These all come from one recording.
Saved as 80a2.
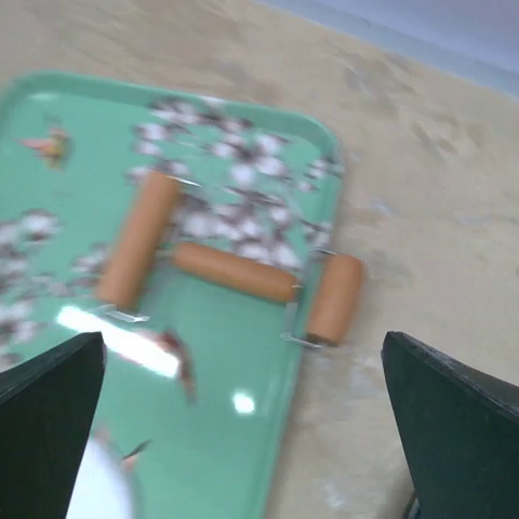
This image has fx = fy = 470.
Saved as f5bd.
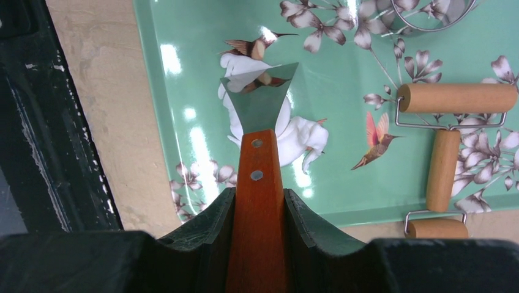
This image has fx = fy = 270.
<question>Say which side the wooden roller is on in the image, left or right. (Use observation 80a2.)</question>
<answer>left</answer>
